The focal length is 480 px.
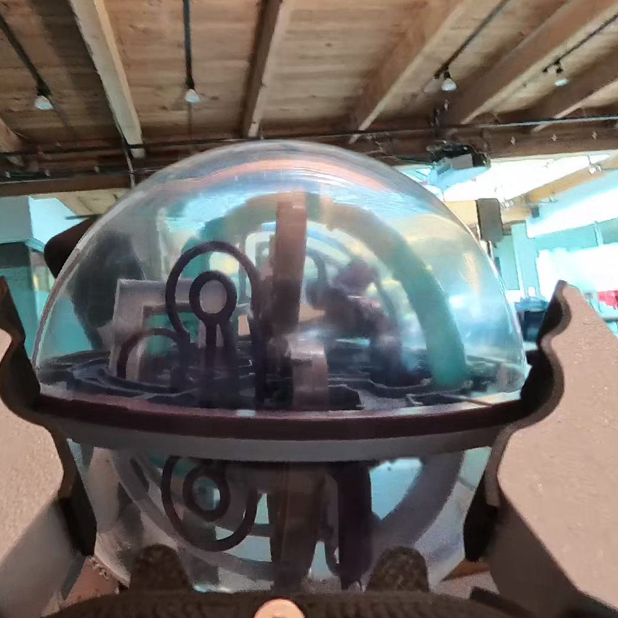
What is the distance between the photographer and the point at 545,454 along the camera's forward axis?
0.251 ft

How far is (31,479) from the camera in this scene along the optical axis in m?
0.07

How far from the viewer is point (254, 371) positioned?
0.11 meters

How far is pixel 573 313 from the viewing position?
110 millimetres

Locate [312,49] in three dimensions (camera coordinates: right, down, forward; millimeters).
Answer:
(-9, -2243, 4079)

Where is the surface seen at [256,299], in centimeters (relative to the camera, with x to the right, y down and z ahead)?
(-1.4, -0.2, 11.4)

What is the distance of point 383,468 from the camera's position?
10.9cm

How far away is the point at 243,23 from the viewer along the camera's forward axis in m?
3.56

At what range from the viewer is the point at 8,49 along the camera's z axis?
3.39 m

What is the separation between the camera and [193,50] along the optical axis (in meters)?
3.81
